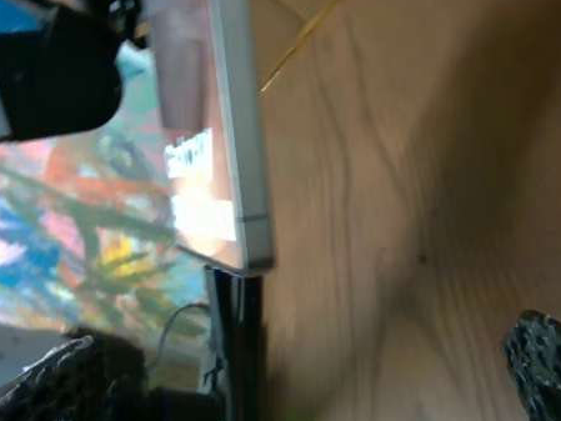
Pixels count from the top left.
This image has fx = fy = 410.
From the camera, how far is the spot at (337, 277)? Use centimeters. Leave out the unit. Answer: 35.1
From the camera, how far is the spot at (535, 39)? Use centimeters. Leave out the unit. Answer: 27.4
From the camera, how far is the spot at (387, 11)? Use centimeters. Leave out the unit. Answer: 46.4
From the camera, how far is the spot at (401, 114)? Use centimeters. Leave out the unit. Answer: 36.7
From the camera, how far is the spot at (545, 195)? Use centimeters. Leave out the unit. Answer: 22.6
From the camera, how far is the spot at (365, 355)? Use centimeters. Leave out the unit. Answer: 29.1
